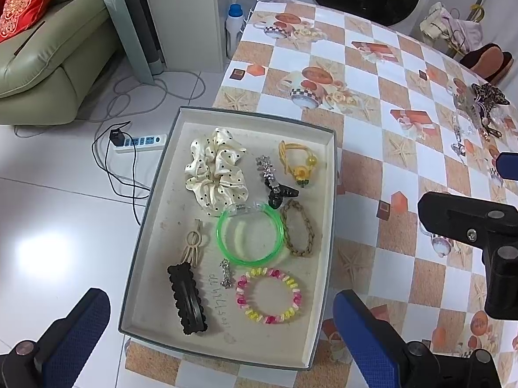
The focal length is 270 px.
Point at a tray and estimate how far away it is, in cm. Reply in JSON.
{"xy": [148, 312], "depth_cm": 29.4}
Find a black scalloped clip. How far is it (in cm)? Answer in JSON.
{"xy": [187, 300], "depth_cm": 28.7}
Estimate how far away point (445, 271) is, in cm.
28.3
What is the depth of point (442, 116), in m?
0.358
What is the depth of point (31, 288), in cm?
87.8
